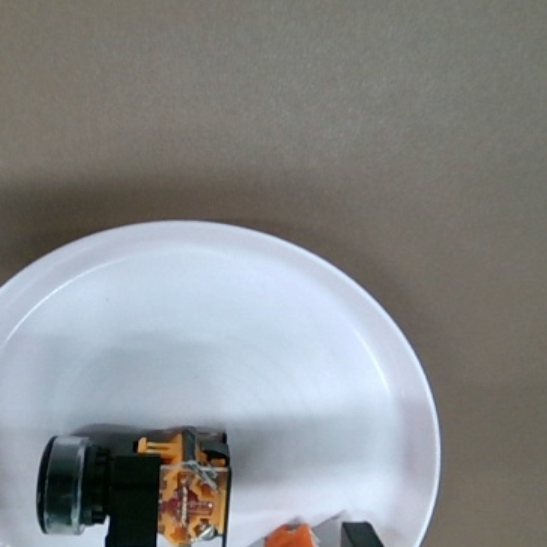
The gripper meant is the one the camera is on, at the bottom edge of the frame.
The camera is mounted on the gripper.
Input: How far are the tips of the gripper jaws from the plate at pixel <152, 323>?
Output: Roughly 7.6 centimeters
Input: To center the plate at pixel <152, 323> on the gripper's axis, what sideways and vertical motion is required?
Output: 0.9 centimeters to the left, then 5.3 centimeters up
